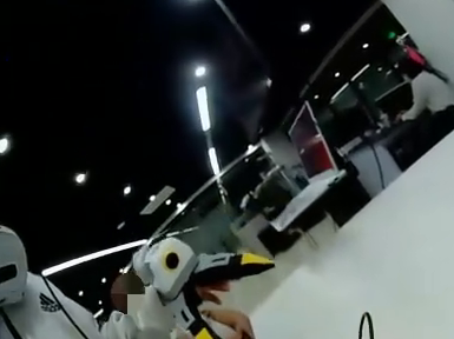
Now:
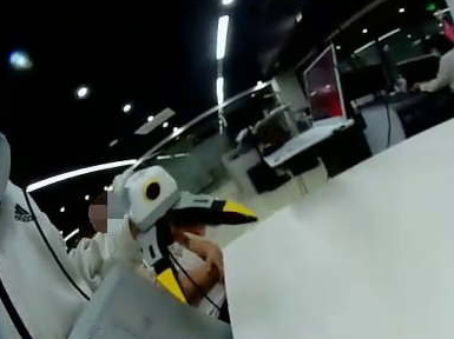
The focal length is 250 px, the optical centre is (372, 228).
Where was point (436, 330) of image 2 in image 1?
out of view
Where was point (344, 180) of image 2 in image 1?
[351, 226]
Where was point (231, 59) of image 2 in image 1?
[217, 128]
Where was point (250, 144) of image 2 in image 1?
[255, 209]
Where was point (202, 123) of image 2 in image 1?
[203, 195]
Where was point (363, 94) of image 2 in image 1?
[350, 139]
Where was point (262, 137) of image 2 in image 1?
[264, 200]
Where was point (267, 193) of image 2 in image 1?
[281, 253]
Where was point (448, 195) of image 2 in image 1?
[448, 220]
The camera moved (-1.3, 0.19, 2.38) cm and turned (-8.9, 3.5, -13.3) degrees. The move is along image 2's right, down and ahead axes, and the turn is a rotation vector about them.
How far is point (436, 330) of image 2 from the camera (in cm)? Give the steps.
Same point in image 1: out of view, so can't triangulate
Depth by eye ≈ 20.7 cm
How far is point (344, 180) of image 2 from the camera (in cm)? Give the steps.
Same point in image 1: (351, 226)
Lens distortion: small
Corrected for the turn = (351, 226) rotated by (8.9, -3.5, 13.3) degrees = (341, 180)
Shift in x = 341 - 344 = -3 px, too small to triangulate
Depth by eye ≈ 59.6 cm
